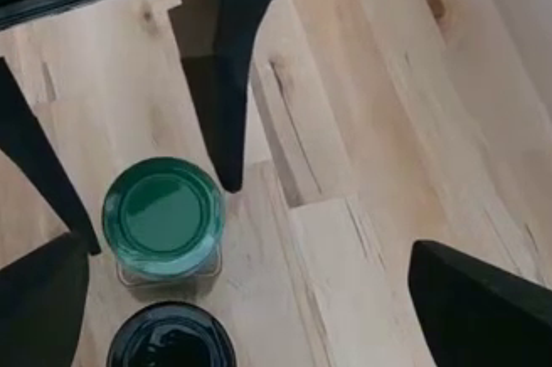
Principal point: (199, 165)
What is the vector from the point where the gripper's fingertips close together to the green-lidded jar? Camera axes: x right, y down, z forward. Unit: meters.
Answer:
(-0.025, -0.003, 0.089)
